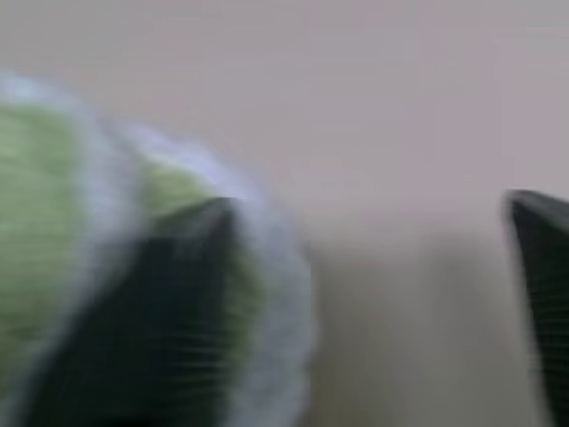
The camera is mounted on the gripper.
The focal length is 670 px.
Relative to the camera, the spot at (436, 269) sits at a depth of 117 mm.
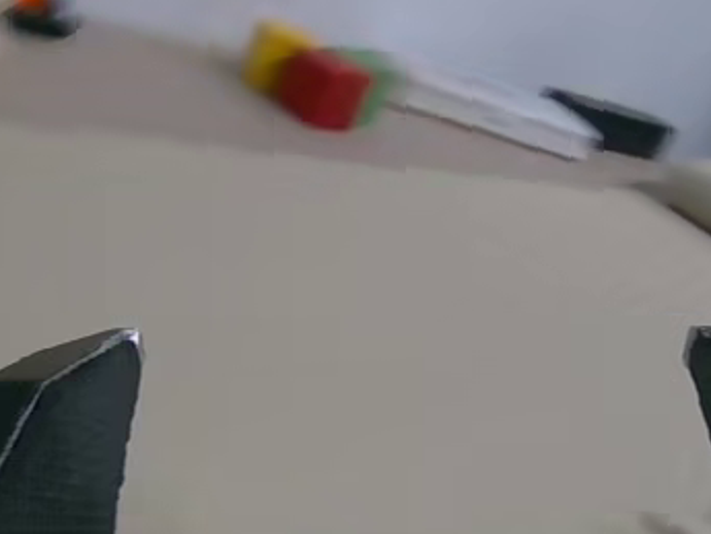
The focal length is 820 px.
Relative to the camera, the spot at (11, 42) sits at a depth of 445 mm.
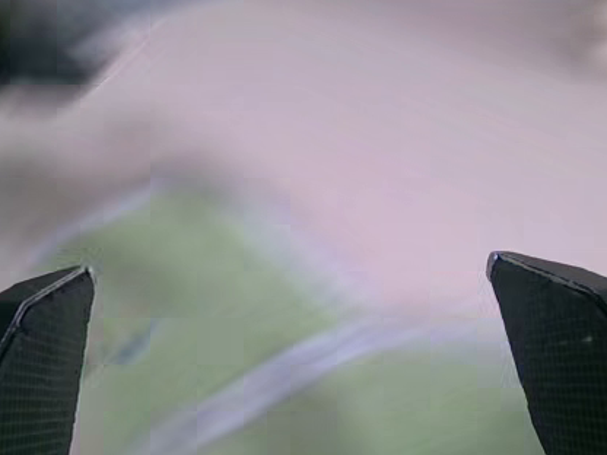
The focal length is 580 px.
Relative to the camera, the spot at (207, 207) sits at a depth of 329 mm.
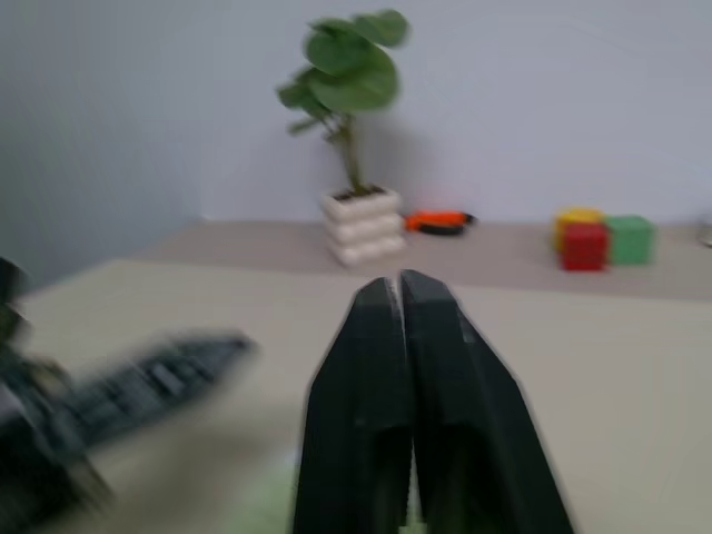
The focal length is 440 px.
Relative to the camera, the spot at (498, 365) sits at a depth of 67 mm.
